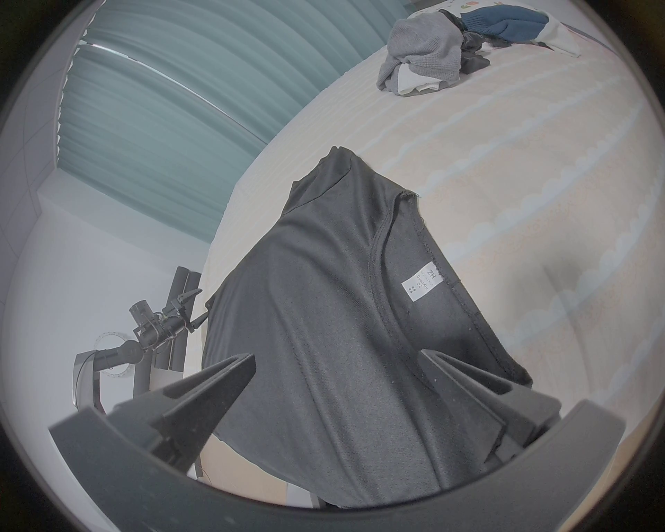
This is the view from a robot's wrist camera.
[INFO] pixel (384, 426) observed depth: 10.9 cm
[INFO] pixel (293, 166) z-depth: 45.3 cm
[INFO] pixel (344, 207) depth: 22.8 cm
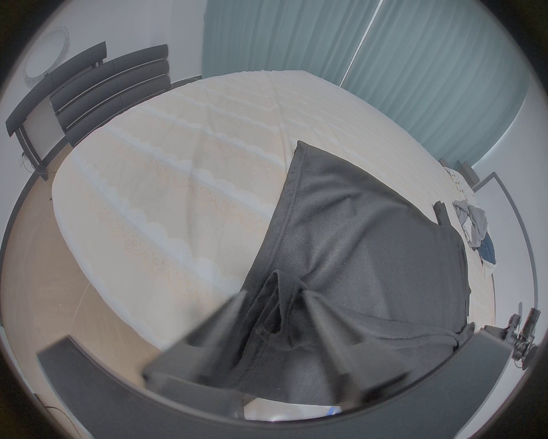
[INFO] pixel (288, 217) observed depth: 14.5 cm
[INFO] pixel (151, 151) z-depth: 14.7 cm
[INFO] pixel (349, 191) depth: 18.3 cm
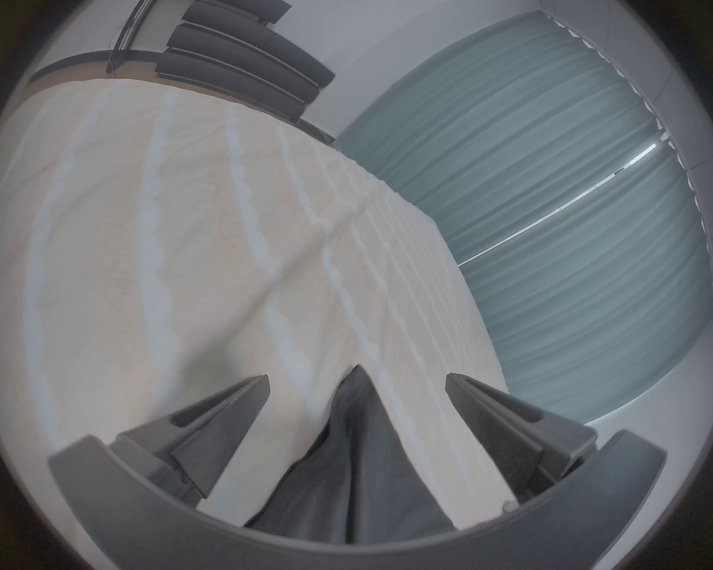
[INFO] pixel (202, 287) observed depth: 9.4 cm
[INFO] pixel (412, 177) z-depth: 135.5 cm
[INFO] pixel (429, 228) depth: 77.5 cm
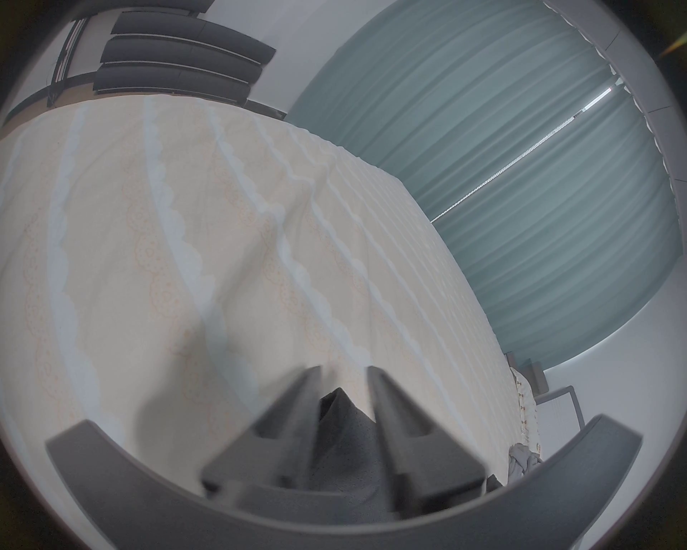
[INFO] pixel (312, 226) observed depth: 18.3 cm
[INFO] pixel (339, 301) z-depth: 15.7 cm
[INFO] pixel (220, 275) depth: 9.7 cm
